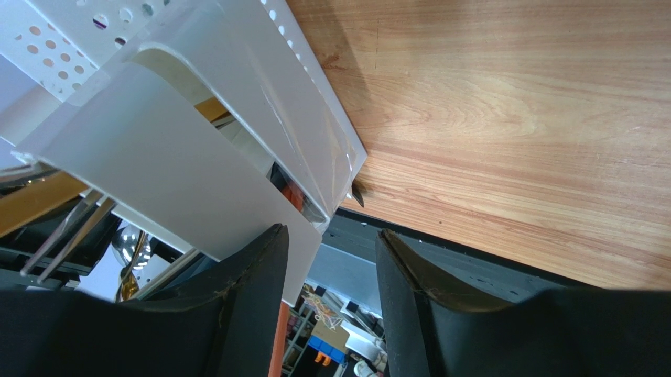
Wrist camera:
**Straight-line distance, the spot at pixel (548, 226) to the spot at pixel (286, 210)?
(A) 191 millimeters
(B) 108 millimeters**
A

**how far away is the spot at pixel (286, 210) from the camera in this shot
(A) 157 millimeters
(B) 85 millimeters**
A

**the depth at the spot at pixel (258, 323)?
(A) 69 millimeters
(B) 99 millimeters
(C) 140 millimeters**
B

